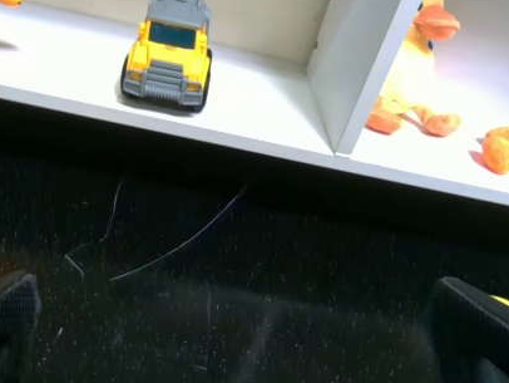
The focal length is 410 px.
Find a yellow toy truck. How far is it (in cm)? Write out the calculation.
Pixel: (168, 62)
Opposite edges: (138, 39), (211, 56)
Size in pixels = √((211 − 138)² + (56 − 39)²) = 75 px
Actual size ≈ 5.2 cm
Distance from the camera = focal length × actual size / size in pixels = 410 × 5.2 / 75 = 28.4 cm
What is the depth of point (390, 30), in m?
0.252
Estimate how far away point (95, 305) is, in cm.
26.0
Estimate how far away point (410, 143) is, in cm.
33.7
